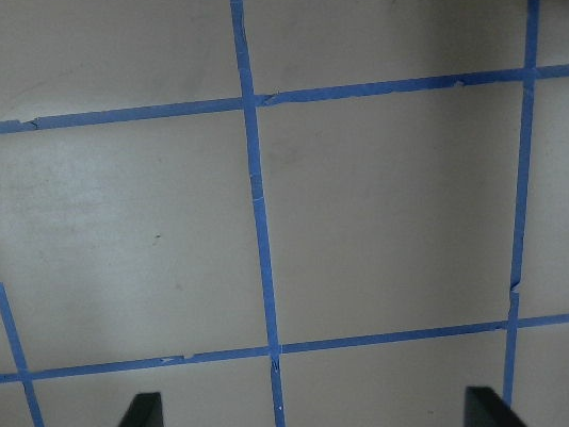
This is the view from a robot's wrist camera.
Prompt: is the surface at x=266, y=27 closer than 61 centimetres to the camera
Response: yep

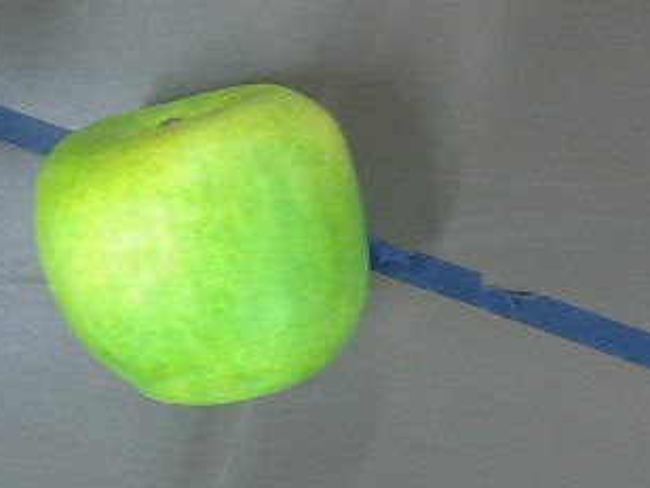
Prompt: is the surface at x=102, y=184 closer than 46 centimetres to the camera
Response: yep

